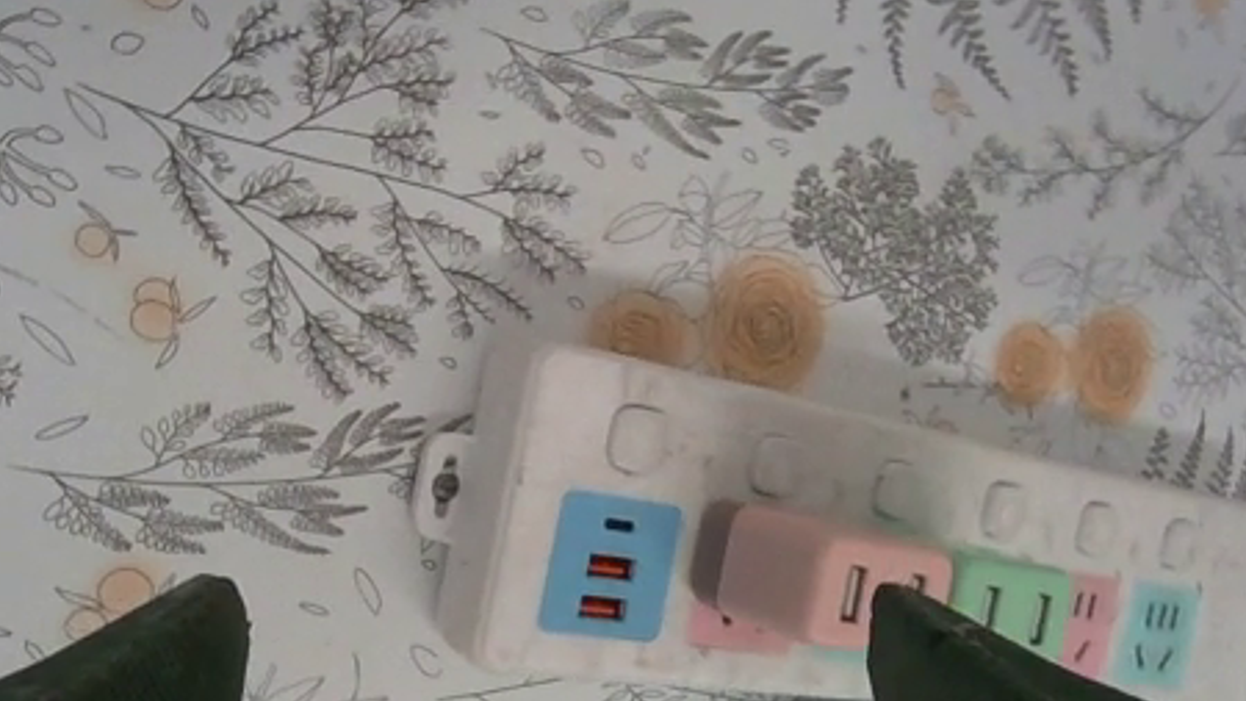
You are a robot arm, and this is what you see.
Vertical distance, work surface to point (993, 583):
76 mm
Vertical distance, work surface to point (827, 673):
31 mm
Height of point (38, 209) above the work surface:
0 mm
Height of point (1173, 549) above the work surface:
30 mm
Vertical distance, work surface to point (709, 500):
31 mm
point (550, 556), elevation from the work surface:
31 mm
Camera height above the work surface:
252 mm
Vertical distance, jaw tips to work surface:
122 mm
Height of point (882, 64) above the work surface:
0 mm
